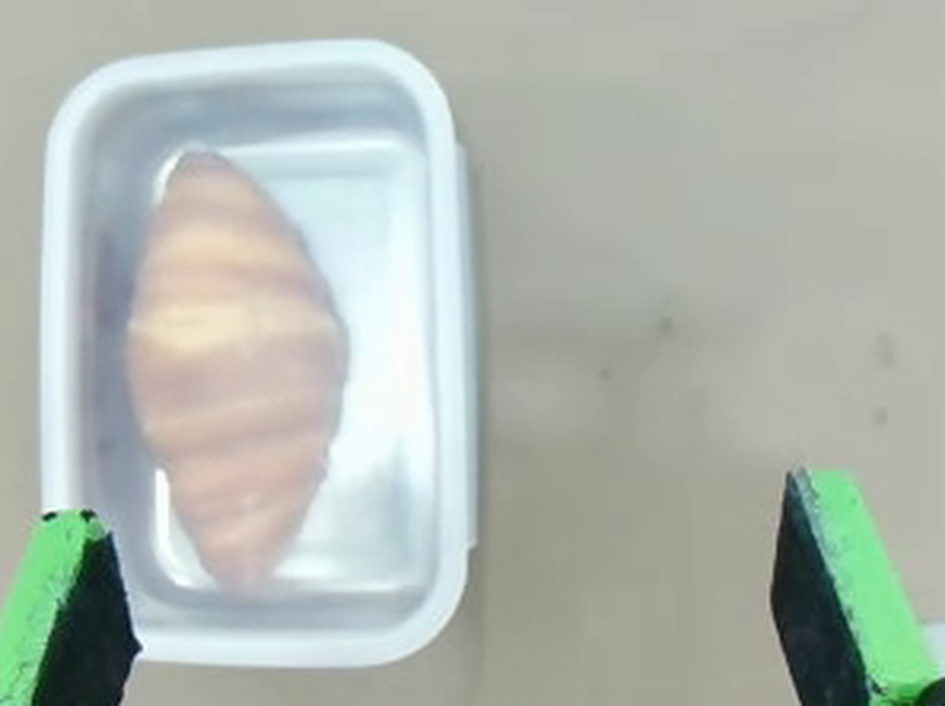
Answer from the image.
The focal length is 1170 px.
(1) Determine the length of the container seen at x=342, y=135. Report lengths in metres. A rough figure will do. Format: JSON
Solution: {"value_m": 0.19}
(2) Am I right that the container seen at x=342, y=135 is wider than 0.23 m? Format: JSON
Solution: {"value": false}
(3) What is the true 3D distance from the golden bread roll seen at x=233, y=338 to the container seen at x=342, y=135 in metres? A rough figure will do. Format: JSON
Solution: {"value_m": 0.09}
(4) Quick check: width of the golden bread roll seen at x=233, y=338 in metres? A rough figure will do. Format: JSON
Solution: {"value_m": 0.07}
(5) Depth estimate for the container seen at x=342, y=135, please. Report lengths in metres. A rough figure will do. Format: JSON
Solution: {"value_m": 0.40}
(6) How long would the golden bread roll seen at x=233, y=338 be if I held it up to a ruler in metres? A rough figure will do. Format: JSON
Solution: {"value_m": 0.14}
